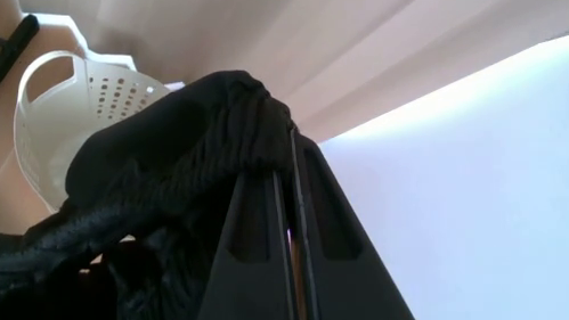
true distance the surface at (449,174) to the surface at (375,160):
9in.
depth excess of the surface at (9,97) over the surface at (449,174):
6in.
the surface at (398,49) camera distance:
32in.
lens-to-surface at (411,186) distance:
33in.
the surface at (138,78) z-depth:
32in.
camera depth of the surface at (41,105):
28in.
